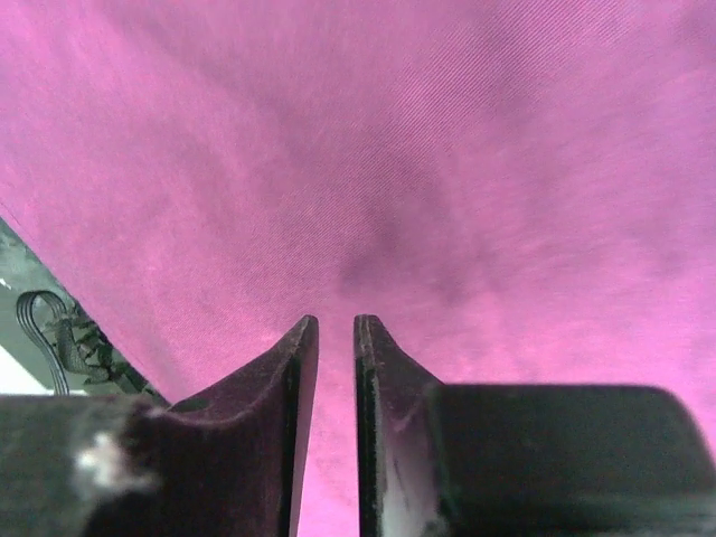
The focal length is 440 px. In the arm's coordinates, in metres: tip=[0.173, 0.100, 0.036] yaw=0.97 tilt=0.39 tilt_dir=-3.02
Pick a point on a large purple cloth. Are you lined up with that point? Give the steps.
Large purple cloth: pixel (481, 173)
Where the gripper would land: (349, 290)
Error right in the image ≈ 0.040 m
Error up in the image ≈ 0.051 m
Image right, in the arm's axes = (cos(yaw), sin(yaw)) = (cos(0.97), sin(0.97)) = (0.565, 0.825)
Image up, in the arm's axes = (-sin(yaw), cos(yaw)) = (-0.825, 0.565)
Move = error right × image right + error up × image up = 0.040 × (0.565, 0.825) + 0.051 × (-0.825, 0.565) = (-0.019, 0.062) m
Target = tip + move = (0.173, 0.100) + (-0.019, 0.062) = (0.154, 0.162) m
Length of the move = √((-0.019)² + 0.062²) = 0.065 m
Lined up (within 0.02 m)? 0.065 ≥ 0.02, so no
